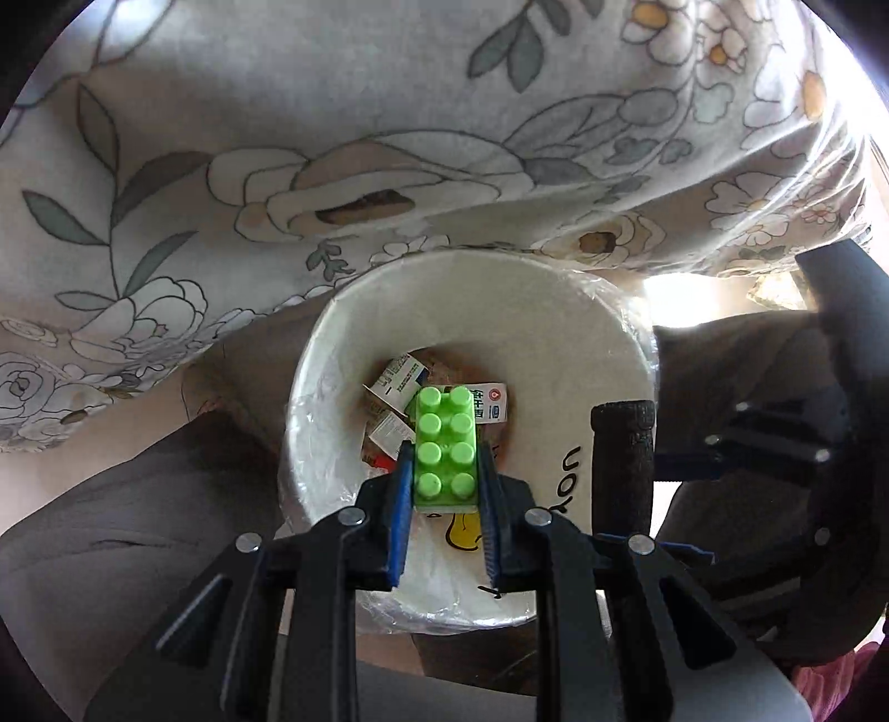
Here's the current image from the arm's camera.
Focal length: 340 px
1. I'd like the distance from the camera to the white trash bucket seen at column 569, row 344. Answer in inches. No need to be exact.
About 11 inches from the camera.
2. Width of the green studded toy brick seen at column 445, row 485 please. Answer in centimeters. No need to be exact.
Somewhere near 2 centimeters.
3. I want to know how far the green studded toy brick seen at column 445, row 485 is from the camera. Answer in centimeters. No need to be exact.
Somewhere near 11 centimeters.
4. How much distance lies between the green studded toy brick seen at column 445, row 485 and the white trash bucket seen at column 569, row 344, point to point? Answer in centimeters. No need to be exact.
Approximately 20 centimeters.
